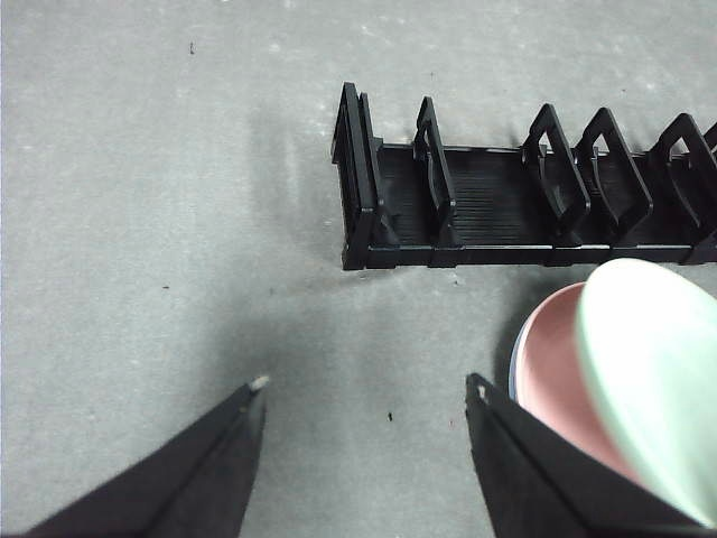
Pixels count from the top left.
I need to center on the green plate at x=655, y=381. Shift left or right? right
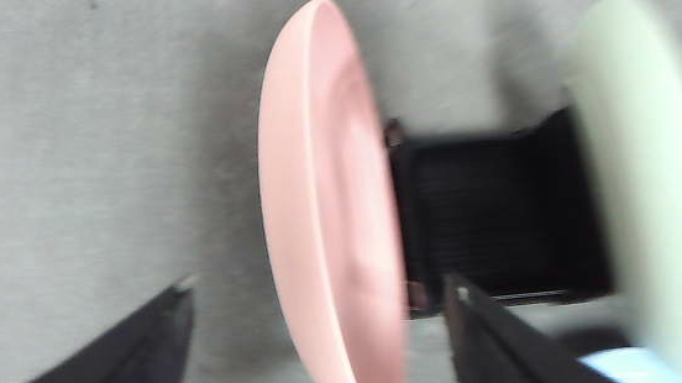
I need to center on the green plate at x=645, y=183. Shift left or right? right
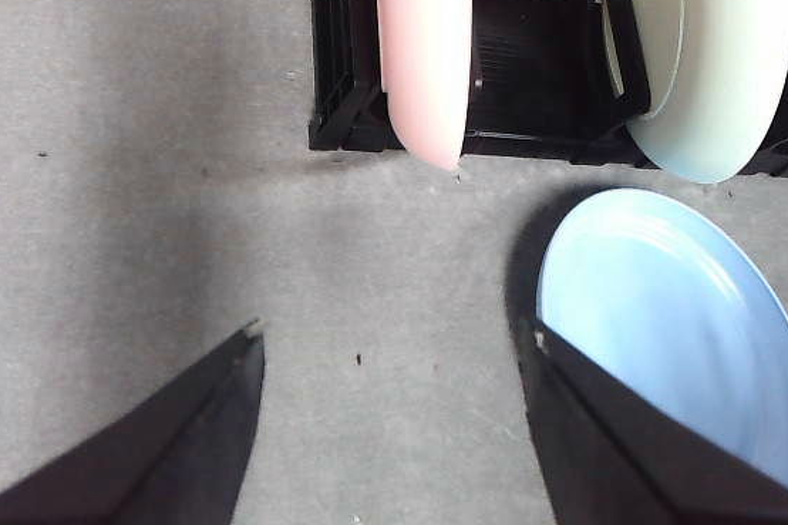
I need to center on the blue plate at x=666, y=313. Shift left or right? right
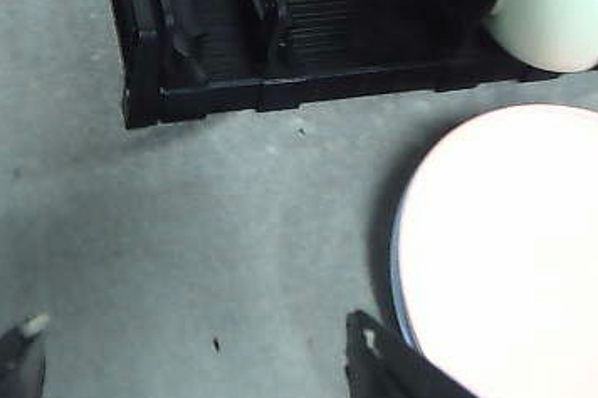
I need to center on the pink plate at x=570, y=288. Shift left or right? right
